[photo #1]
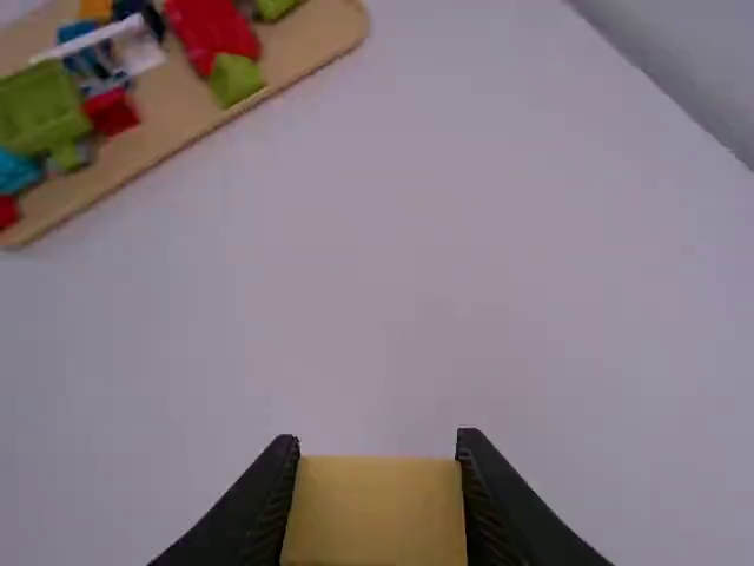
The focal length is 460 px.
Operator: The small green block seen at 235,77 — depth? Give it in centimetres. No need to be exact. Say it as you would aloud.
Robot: thirty-seven centimetres
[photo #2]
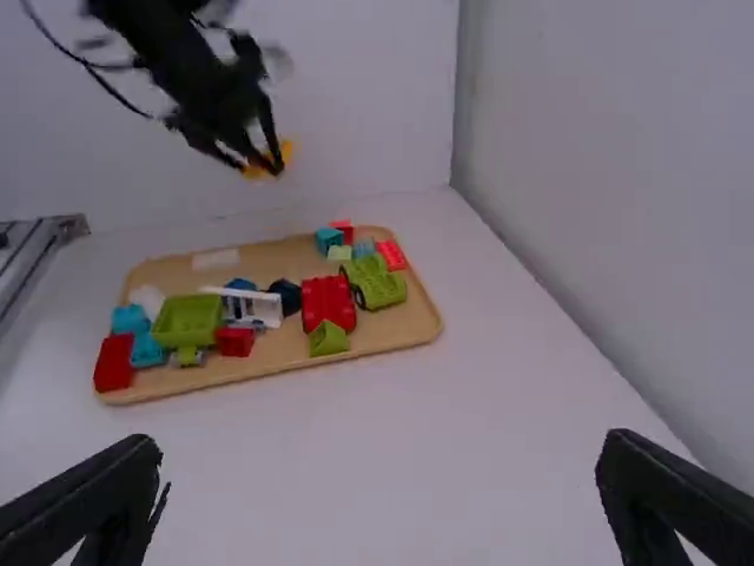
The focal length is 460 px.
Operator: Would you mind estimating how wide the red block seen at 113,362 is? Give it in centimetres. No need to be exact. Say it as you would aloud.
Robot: three centimetres
